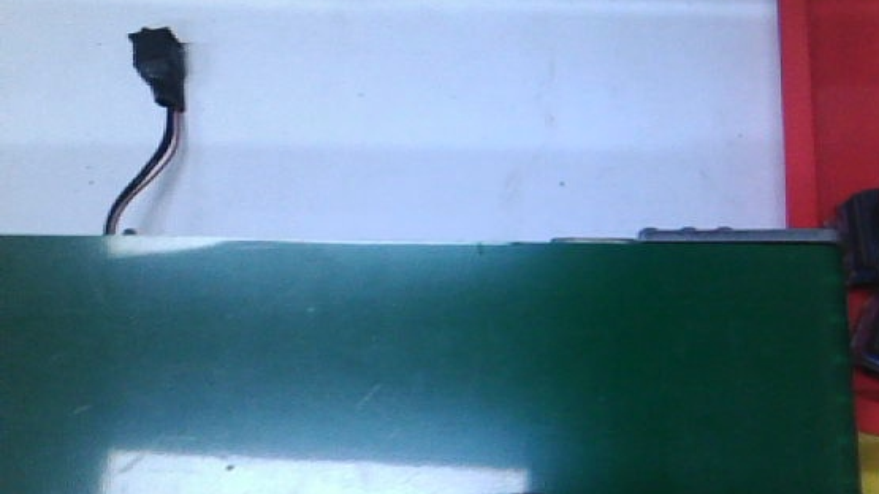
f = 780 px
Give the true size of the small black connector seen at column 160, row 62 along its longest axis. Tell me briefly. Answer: close to 3.8 centimetres
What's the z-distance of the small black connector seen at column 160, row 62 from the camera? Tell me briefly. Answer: About 38.2 centimetres.
